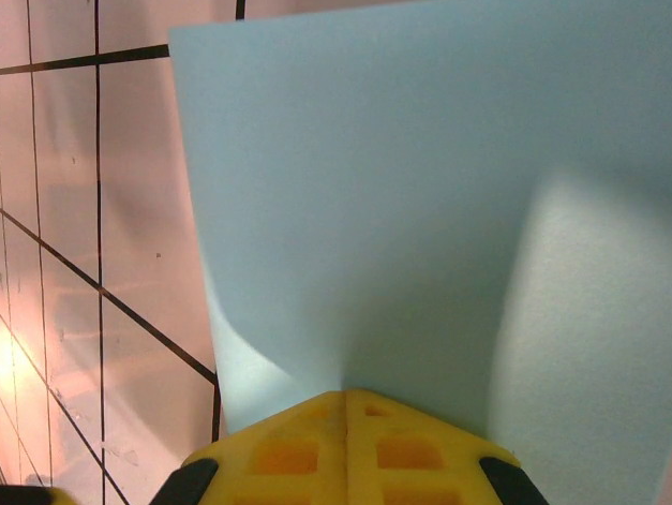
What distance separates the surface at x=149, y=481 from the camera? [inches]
7.1 inches.
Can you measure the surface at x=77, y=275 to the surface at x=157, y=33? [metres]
I get 0.137 metres.
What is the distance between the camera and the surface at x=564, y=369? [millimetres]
About 64 millimetres.
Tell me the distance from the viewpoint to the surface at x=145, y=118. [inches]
Around 5.9 inches.
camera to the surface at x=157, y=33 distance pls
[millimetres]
It's roughly 139 millimetres from the lens.
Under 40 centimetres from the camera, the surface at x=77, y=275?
Yes.
